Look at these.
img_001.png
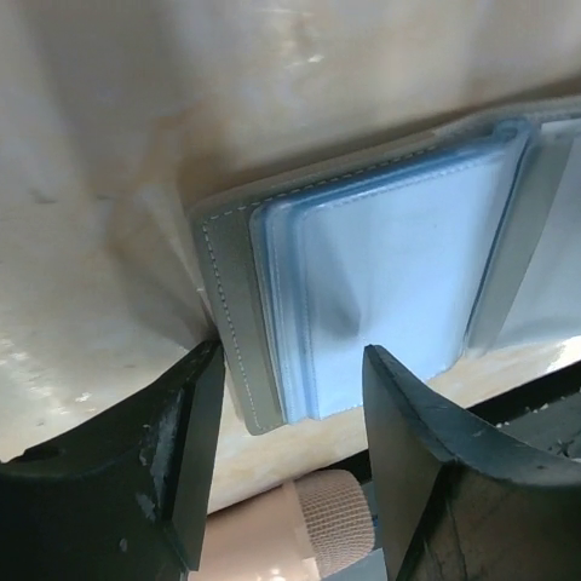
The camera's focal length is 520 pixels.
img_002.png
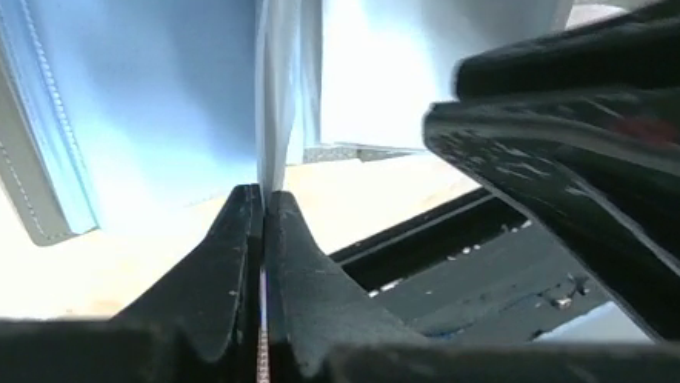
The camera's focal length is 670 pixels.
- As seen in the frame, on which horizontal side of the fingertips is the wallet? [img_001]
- right
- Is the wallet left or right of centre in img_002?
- left
